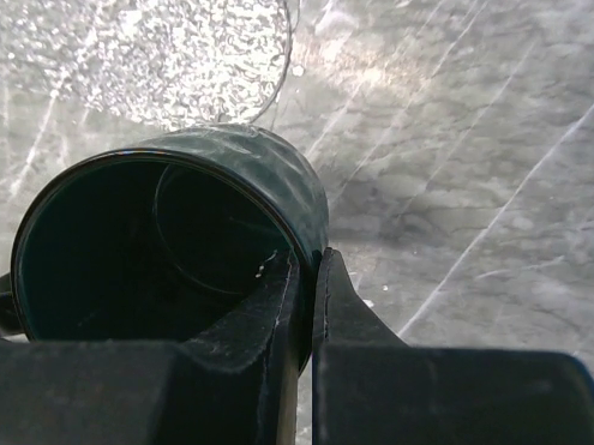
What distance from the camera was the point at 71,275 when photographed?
161 millimetres

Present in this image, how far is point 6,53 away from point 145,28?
0.12m

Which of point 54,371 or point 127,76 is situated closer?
point 54,371

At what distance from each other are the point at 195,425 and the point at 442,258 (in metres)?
0.24

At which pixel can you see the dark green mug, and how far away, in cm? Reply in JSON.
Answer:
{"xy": [238, 173], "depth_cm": 12.7}

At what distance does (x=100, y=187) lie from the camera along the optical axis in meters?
0.16

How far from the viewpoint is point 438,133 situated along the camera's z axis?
0.821ft

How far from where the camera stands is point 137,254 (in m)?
0.19

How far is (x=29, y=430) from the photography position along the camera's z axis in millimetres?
33

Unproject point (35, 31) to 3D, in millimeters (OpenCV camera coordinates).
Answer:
(-186, -136, 341)

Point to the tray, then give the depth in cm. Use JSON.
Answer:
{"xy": [154, 24], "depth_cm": 30.4}

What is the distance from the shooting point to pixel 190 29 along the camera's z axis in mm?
296

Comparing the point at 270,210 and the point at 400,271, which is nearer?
the point at 270,210

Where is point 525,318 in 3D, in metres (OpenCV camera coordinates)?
(0.123, 0.052, 0.247)

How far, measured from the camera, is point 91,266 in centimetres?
17.0

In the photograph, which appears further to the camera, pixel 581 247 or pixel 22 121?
pixel 22 121

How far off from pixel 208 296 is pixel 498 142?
0.541ft

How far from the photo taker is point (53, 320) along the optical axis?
0.15m

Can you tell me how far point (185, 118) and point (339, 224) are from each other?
122mm
